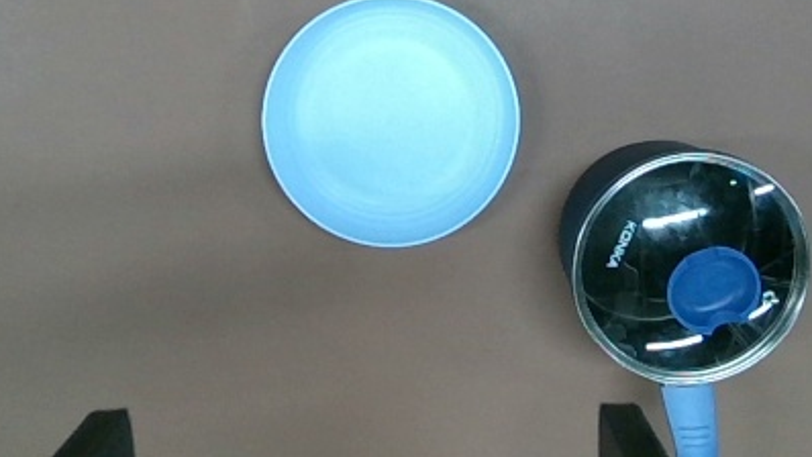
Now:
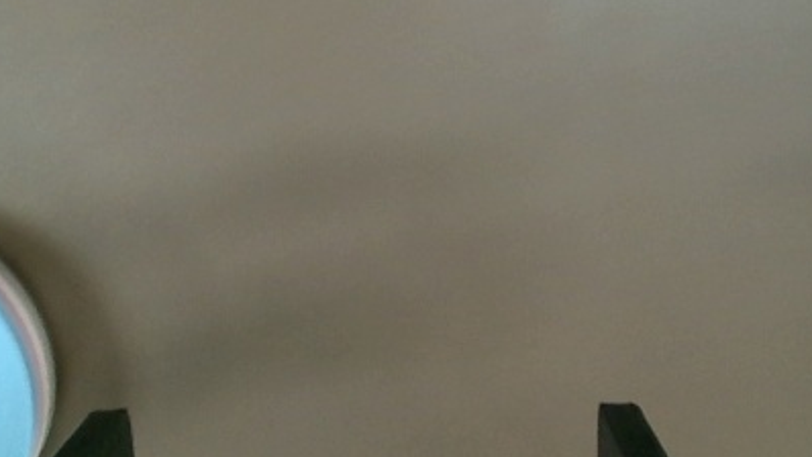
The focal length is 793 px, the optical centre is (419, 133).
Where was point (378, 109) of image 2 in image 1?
[101, 80]
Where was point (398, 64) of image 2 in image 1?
[118, 49]
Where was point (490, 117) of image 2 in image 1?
[183, 94]
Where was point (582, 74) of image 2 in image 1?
[251, 70]
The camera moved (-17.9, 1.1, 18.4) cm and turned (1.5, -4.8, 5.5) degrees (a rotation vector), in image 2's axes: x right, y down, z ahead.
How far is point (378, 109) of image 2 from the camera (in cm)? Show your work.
In image 1: (101, 80)
Lens distortion: small
With the camera's turn undone = (101, 80) rotated by (-1.5, 4.8, -5.5) degrees = (173, 129)
Shift in x = 173 - 378 = -205 px
Pixels from centre = 173 - 419 = -246 px
Depth = (focal length × move right - pixels from centre × move ahead) / shift = (793 × (-17.9) - (-246) × 18.4) / (-205) = (-14194.7 - (-4526.4)) / (-205) = -9668.3 / (-205) = 47.2 cm
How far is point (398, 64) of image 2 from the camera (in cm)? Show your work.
In image 1: (118, 49)
Lens distortion: small
With the camera's turn undone = (118, 49) rotated by (-1.5, 4.8, -5.5) degrees = (187, 97)
Shift in x = 187 - 398 = -211 px
Pixels from centre = 187 - 419 = -232 px
Depth = (focal length × move right - pixels from centre × move ahead) / shift = (793 × (-17.9) - (-232) × 18.4) / (-211) = (-14194.7 - (-4268.8)) / (-211) = -9925.9 / (-211) = 47.0 cm
